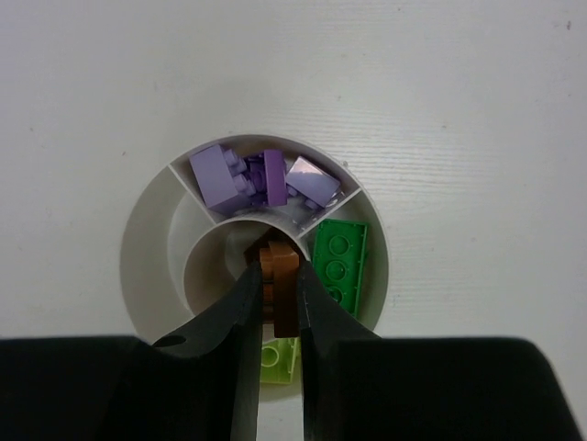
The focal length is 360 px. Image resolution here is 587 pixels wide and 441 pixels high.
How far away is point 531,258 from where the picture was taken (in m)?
0.289

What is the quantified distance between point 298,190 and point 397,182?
0.100 meters

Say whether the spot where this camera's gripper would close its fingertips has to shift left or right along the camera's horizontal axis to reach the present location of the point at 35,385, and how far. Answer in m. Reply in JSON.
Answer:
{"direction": "left", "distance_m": 0.018}

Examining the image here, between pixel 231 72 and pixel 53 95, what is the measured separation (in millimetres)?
141

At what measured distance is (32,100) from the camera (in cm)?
28.2

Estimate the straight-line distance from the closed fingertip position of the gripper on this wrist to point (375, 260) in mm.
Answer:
82

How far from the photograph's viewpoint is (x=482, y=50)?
0.909 ft

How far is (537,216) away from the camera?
0.287 m

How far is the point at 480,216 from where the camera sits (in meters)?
0.287

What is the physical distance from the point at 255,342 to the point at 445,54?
0.893 ft

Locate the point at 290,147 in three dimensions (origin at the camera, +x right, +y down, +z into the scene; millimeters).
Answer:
(-3, -42, 201)

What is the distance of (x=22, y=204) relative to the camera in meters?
0.288

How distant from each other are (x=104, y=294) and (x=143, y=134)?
13.3 centimetres

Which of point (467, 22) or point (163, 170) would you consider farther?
point (467, 22)

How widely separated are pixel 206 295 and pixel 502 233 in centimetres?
23.6

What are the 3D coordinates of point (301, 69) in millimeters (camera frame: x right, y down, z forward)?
(5, -118, 279)

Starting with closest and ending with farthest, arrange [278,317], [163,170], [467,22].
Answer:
[278,317] < [163,170] < [467,22]

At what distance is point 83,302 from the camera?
0.962 feet

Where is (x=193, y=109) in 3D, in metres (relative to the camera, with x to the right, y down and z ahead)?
(-0.079, -0.088, 0.281)

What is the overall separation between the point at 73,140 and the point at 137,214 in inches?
5.46

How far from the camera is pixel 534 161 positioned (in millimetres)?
283

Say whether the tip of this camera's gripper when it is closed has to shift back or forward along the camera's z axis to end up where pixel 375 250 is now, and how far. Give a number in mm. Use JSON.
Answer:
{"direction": "forward", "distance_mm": 63}

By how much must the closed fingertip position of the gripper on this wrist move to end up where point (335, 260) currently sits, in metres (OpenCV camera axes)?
(0.030, 0.004, 0.074)

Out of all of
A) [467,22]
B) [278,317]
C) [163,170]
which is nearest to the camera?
[278,317]

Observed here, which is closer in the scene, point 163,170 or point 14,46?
point 163,170

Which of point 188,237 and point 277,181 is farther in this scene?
point 188,237

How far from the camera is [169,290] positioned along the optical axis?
248mm
